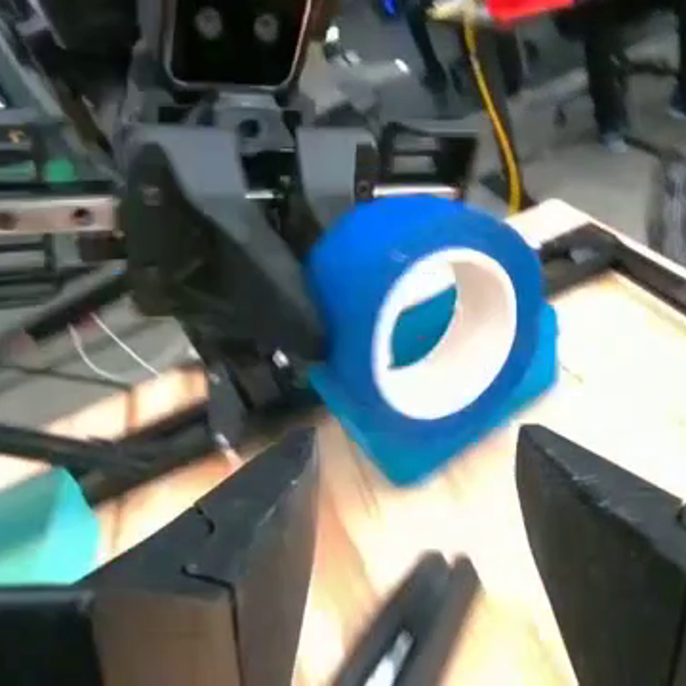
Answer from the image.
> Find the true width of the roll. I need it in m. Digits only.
0.055
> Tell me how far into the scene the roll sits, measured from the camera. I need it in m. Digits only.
0.133
